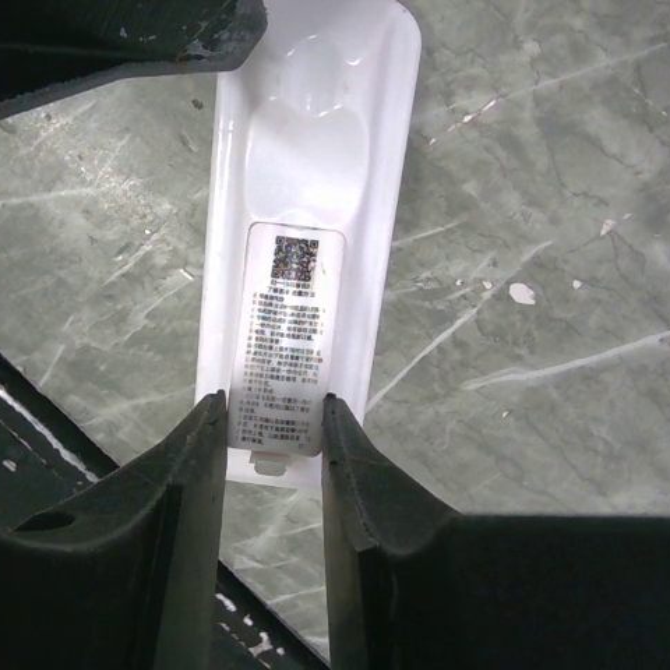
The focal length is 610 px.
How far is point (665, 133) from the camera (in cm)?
15.8
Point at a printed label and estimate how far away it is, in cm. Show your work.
Pixel: (293, 254)
Opposite edges: (272, 451), (298, 227)
Apparent span = √((298 - 272)² + (451 - 227)²) = 226 px
Physical span ≈ 5.5 cm
Distance from the camera = focal length · physical span / apparent span = 610 · 5.5 / 226 = 14.8 cm
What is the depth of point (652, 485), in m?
0.190
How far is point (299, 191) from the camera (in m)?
0.148
